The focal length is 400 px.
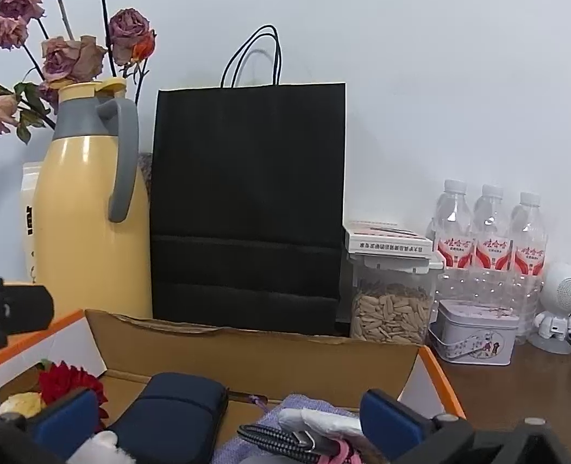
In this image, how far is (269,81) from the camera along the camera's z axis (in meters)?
0.591

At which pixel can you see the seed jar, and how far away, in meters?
(390, 307), 0.469 meters

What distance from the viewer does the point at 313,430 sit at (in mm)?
191

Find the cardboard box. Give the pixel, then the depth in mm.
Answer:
(262, 339), 340 mm

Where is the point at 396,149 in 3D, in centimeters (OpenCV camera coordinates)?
(16.6, -12.5, 58.0)

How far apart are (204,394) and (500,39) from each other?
2.161ft

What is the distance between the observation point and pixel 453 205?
54.9 cm

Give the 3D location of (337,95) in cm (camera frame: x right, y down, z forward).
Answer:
(6.4, -16.2, 46.1)

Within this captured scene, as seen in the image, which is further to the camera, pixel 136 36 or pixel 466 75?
pixel 466 75

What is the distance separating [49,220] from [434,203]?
1.684 feet

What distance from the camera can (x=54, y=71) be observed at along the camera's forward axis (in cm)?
40.9

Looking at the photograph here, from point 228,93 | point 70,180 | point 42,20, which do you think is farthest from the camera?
point 42,20

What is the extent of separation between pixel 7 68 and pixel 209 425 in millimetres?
801

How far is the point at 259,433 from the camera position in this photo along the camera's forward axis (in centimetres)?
21.0

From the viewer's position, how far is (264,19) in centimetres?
57.9

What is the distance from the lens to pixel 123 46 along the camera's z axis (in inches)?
16.74

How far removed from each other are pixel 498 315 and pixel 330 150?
0.962 feet

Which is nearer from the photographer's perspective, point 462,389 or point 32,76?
point 462,389

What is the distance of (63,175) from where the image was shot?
1.222ft
